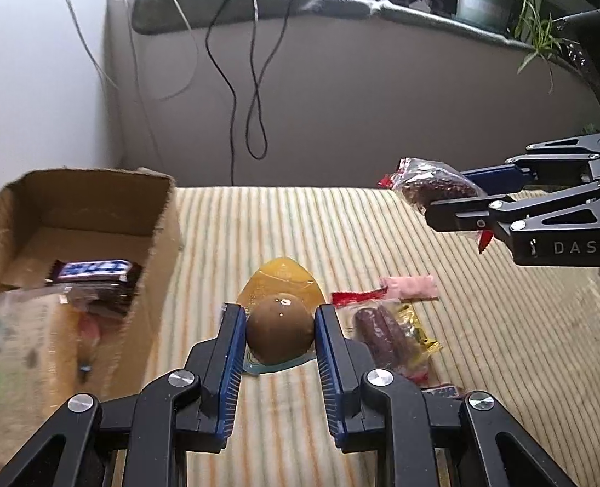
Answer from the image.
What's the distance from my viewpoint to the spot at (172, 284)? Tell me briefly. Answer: Approximately 24.3 cm.
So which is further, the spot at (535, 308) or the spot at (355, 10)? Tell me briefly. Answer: Probably the spot at (355, 10).
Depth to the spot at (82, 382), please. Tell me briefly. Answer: Looks like 16.6 cm.
